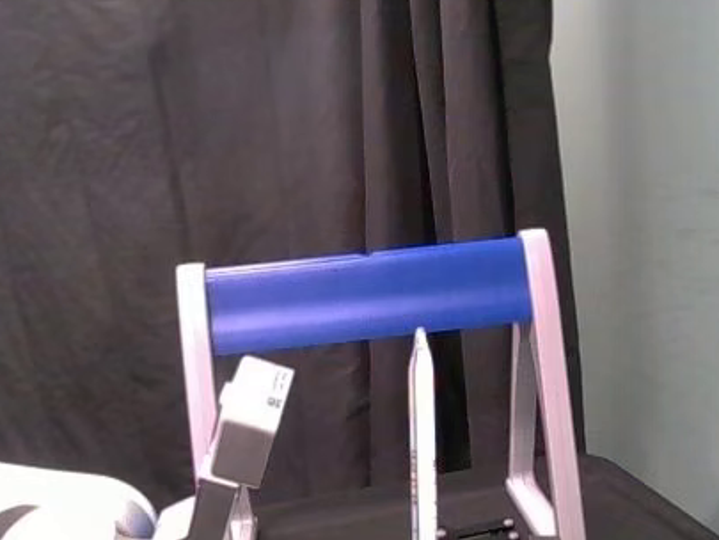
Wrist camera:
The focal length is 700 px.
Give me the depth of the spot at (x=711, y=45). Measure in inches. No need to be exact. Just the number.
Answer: 36
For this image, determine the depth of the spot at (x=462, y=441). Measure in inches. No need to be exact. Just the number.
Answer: 43
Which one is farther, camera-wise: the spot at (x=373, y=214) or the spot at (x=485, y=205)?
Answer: spot at (x=373, y=214)
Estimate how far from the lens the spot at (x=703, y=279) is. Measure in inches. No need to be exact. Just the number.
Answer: 39
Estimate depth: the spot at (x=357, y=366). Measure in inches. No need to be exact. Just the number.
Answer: 45
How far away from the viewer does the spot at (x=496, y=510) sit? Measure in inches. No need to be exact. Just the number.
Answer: 26
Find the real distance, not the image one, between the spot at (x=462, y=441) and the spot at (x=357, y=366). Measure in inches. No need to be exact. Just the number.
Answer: 8
